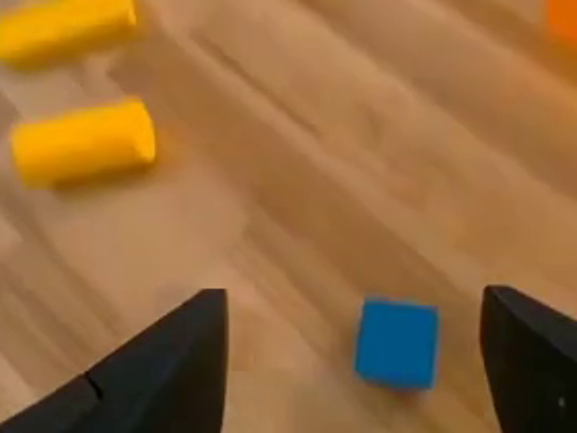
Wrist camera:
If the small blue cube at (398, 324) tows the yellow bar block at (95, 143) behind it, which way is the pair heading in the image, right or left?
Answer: right
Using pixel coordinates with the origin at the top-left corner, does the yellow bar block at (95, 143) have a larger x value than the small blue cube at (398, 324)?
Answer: no
